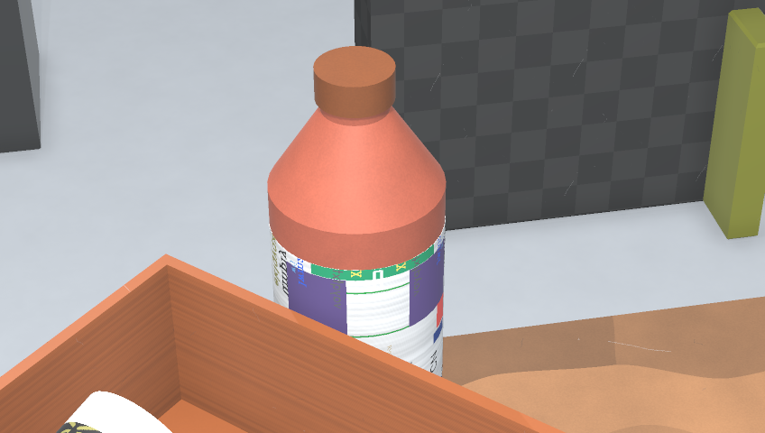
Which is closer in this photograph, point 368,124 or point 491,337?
point 368,124

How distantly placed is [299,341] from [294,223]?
5.0 centimetres

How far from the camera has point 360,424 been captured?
602 mm

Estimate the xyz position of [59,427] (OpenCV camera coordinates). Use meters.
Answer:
(-0.124, 0.081, 0.601)

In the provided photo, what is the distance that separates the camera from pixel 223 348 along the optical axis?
63.1 centimetres

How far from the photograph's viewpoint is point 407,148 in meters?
0.580

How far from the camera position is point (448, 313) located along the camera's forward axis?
200.5 cm

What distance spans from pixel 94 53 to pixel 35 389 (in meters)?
2.035

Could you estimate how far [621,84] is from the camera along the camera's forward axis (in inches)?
81.19

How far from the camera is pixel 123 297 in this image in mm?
608

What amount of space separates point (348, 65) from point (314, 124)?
26 millimetres

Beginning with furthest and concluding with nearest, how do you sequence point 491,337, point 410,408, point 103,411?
point 491,337
point 410,408
point 103,411

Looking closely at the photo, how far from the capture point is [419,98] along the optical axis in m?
2.016

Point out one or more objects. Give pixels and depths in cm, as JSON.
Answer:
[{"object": "bottle", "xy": [361, 215], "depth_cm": 57.1}]

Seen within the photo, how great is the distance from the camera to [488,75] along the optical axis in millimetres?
2016

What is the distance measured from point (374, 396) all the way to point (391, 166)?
8.8 cm

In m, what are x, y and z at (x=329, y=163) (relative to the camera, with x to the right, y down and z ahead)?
(-0.019, -0.019, 0.572)

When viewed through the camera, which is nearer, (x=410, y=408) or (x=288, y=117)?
(x=410, y=408)
